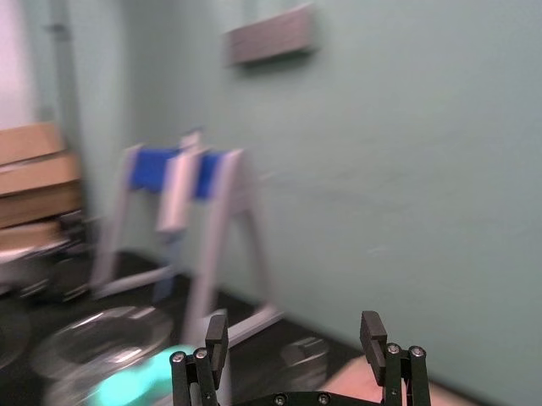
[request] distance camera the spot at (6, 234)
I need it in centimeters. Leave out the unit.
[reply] 146.8
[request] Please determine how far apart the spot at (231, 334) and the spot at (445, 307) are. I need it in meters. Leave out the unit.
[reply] 0.429
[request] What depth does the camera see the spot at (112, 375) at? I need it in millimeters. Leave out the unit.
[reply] 228
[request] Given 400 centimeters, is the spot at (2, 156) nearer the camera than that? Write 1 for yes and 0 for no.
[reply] 1
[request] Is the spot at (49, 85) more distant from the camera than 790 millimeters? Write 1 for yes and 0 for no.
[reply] 1
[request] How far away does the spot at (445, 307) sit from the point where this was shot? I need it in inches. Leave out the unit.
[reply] 25.3
